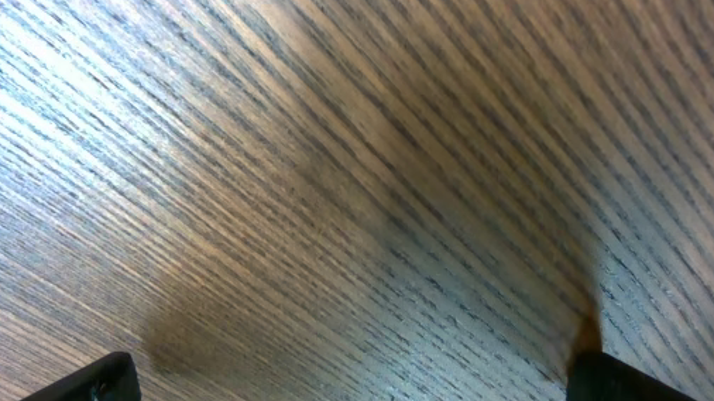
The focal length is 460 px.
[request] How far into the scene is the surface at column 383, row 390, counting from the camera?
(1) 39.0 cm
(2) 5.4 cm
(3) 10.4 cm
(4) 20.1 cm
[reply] 3
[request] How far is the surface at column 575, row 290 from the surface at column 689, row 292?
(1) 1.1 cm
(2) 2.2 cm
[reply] 2
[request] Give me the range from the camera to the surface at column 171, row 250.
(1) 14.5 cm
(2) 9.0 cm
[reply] 2
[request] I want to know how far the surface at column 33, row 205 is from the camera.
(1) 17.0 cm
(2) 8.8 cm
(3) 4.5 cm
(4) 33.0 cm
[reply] 2
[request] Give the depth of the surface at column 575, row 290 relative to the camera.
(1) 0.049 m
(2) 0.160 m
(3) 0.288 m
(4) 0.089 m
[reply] 4
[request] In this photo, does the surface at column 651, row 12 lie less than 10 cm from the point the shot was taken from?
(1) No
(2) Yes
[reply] 2
